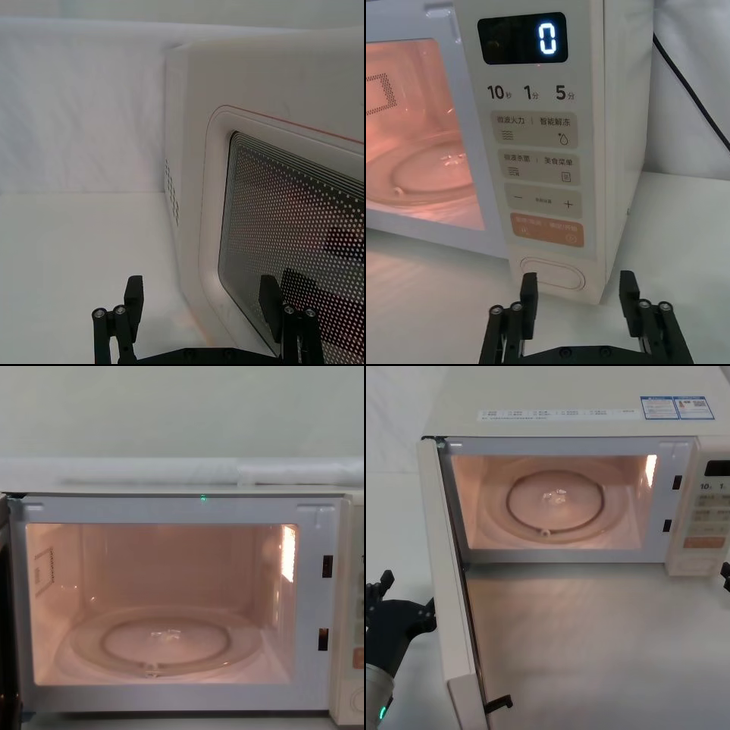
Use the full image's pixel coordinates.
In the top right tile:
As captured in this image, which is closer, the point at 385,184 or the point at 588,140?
the point at 588,140

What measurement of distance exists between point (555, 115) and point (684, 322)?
0.203 m

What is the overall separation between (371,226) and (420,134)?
0.769ft

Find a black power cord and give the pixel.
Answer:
(704, 114)

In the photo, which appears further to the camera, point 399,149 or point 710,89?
point 399,149

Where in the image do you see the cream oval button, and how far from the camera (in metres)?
(551,274), 0.249 metres

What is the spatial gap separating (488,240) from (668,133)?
1.047ft

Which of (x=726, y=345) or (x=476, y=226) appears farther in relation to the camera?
(x=476, y=226)

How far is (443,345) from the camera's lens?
0.250 m

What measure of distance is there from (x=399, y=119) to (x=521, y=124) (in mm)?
439

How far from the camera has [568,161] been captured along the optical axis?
0.190 metres

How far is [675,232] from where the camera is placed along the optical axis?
34.5 centimetres

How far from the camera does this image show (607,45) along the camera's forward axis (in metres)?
0.165

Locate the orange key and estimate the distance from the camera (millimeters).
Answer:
[547, 230], 226 millimeters

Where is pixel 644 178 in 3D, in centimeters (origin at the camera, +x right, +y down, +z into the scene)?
(15.4, -0.5, 46.5)

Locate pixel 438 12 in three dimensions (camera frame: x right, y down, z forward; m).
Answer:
(-0.063, -0.098, 0.177)

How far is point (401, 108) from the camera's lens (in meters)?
0.547

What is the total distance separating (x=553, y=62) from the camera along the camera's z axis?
16.4 centimetres

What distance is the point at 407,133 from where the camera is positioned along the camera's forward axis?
55.8 centimetres

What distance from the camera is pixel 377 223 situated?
14.71 inches
